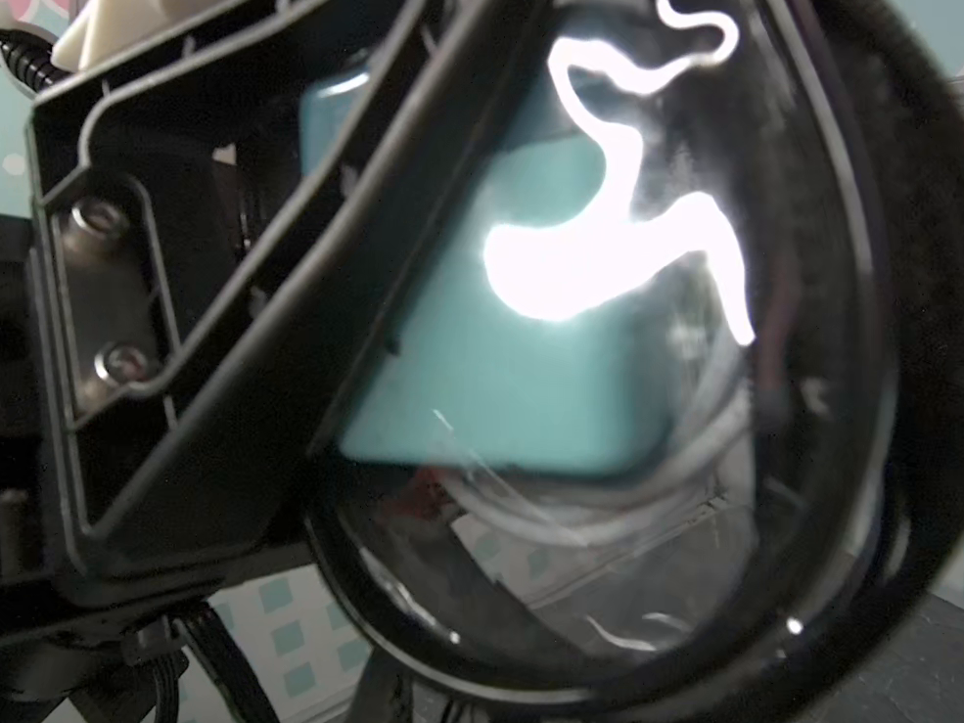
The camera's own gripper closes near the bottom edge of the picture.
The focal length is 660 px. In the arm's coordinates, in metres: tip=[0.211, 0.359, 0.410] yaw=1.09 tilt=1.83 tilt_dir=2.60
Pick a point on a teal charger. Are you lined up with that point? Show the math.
Teal charger: at (503, 359)
Where the gripper would land if it went straight down: (435, 693)
Offset right in the picture ~ 0.017 m
Offset up in the picture ~ -0.016 m (measured parallel to the ground, though from here the point appears above the landing spot)
Picture right, in the arm's axes = (cos(yaw), sin(yaw)) = (cos(1.09), sin(1.09)) = (0.462, 0.887)
Picture up, in the arm's axes = (-sin(yaw), cos(yaw)) = (-0.887, 0.462)
Move = offset right * picture right + offset up * picture up = 0.017 * (0.462, 0.887) + (-0.016) * (-0.887, 0.462) = (0.022, 0.008) m
Goal = tip + move = (0.211, 0.359) + (0.022, 0.008) = (0.233, 0.367) m
Distance to move = sqrt(0.022**2 + 0.008**2) = 0.023 m
Lined up (within 0.02 m)? 0.023 >= 0.02, so no
